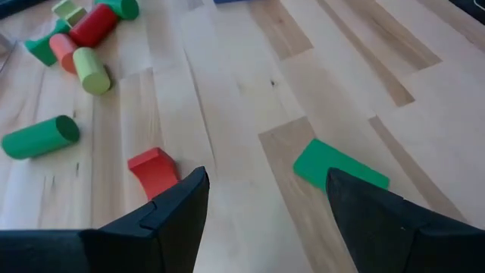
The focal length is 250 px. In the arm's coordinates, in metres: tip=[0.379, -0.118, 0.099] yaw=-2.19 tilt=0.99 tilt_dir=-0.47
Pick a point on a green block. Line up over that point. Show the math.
Green block: at (320, 158)
Going straight down, the gripper lands at: (286, 232)
Offset right in the picture ≈ 0.032 m
Offset up in the picture ≈ 0.046 m
Picture right, in the arm's axes = (cos(yaw), sin(yaw)) = (cos(-2.19), sin(-2.19)) = (-0.580, -0.814)
Picture up, in the arm's axes = (-sin(yaw), cos(yaw)) = (0.814, -0.580)
Move = offset right * picture right + offset up * picture up = 0.032 * (-0.580, -0.814) + 0.046 * (0.814, -0.580) = (0.019, -0.053) m
New position = tip + move = (0.379, -0.118) + (0.019, -0.053) = (0.398, -0.171) m
Distance to move = sqrt(0.019^2 + (-0.053)^2) = 0.056 m
Lined up before moving (within 0.02 m)? 0.056 >= 0.02, so no
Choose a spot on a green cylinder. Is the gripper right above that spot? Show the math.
Green cylinder: at (51, 135)
Going straight down, the gripper lands at: (286, 232)
Offset right in the picture ≈ -0.220 m
Offset up in the picture ≈ 0.096 m
Picture right, in the arm's axes = (cos(yaw), sin(yaw)) = (cos(-2.19), sin(-2.19)) = (-0.580, -0.814)
Picture up, in the arm's axes = (-sin(yaw), cos(yaw)) = (0.814, -0.580)
Move = offset right * picture right + offset up * picture up = -0.220 * (-0.580, -0.814) + 0.096 * (0.814, -0.580) = (0.206, 0.123) m
New position = tip + move = (0.379, -0.118) + (0.206, 0.123) = (0.585, 0.005) m
Distance to move = sqrt(0.206^2 + 0.123^2) = 0.240 m
Lined up (within 0.02 m)? 0.240 >= 0.02, so no
